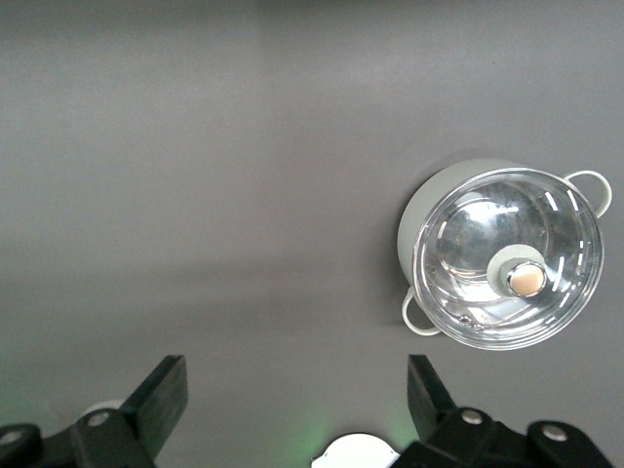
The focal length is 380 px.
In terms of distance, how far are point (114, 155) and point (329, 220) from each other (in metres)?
0.361

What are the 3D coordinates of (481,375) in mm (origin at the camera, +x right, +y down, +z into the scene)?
(297, 251, 669)

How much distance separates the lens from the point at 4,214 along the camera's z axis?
63.7cm

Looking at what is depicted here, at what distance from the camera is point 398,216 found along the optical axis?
0.606 metres

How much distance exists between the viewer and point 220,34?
1.805ft

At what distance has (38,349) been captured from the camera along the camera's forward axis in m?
0.702

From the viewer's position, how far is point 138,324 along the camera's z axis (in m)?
0.677

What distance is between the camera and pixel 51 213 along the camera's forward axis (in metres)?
0.632

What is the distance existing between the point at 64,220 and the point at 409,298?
577mm

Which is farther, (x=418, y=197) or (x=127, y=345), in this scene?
(x=127, y=345)

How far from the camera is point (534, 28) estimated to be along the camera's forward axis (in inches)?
20.77

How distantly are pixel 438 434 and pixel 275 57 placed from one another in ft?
1.840

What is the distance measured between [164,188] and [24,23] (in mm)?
309

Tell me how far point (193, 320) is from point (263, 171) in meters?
0.296

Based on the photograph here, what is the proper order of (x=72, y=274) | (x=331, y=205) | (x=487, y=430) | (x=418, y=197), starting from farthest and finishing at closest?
(x=72, y=274) > (x=331, y=205) > (x=418, y=197) > (x=487, y=430)

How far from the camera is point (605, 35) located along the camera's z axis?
0.525 m

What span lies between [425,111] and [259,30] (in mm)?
271

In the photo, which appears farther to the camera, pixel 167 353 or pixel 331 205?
pixel 167 353

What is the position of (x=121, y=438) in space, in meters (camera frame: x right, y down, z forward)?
(-0.050, 0.053, 0.097)

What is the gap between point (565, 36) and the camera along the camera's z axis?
0.528m

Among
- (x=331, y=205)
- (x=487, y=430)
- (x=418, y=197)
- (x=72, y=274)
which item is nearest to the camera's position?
(x=487, y=430)

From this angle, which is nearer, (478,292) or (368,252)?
(478,292)

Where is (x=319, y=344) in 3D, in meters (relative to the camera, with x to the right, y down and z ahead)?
(0.008, 0.194, 0.669)
